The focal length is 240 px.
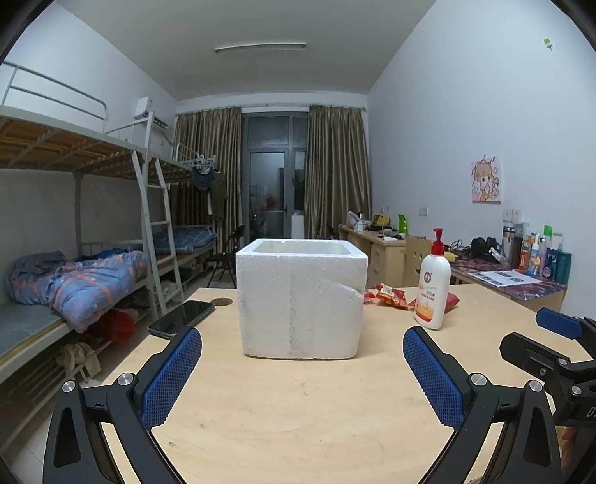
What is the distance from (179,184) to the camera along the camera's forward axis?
11.846ft

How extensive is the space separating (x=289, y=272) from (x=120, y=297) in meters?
1.334

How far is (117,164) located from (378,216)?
3038 mm

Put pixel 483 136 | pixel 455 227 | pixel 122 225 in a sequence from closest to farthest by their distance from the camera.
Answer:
1. pixel 483 136
2. pixel 455 227
3. pixel 122 225

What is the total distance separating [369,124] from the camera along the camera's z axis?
3474 mm

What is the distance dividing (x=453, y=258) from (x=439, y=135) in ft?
4.345

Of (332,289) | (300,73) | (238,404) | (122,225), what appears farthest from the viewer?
(300,73)

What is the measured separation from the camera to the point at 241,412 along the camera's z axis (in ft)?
0.698

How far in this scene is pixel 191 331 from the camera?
9.5 centimetres

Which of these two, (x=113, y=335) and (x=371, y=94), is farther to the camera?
(x=371, y=94)

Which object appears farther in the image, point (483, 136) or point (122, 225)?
point (122, 225)

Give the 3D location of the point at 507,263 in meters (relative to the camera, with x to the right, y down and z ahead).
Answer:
(1.097, 0.089, 0.897)

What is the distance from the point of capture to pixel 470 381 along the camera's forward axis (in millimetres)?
57

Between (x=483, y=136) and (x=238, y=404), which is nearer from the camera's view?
(x=238, y=404)

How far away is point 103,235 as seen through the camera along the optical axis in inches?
81.03

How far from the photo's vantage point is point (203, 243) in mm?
3160

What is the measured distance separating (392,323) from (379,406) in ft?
0.775

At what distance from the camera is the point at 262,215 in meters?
3.884

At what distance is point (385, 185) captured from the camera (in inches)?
119.84

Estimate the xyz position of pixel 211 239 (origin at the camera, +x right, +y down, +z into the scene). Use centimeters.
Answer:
(-127.9, -4.5, 339.1)

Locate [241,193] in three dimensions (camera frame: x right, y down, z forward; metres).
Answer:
(-0.902, -0.776, 3.711)

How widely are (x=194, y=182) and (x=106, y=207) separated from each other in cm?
115.3

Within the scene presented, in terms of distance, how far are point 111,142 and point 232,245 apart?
219.4cm
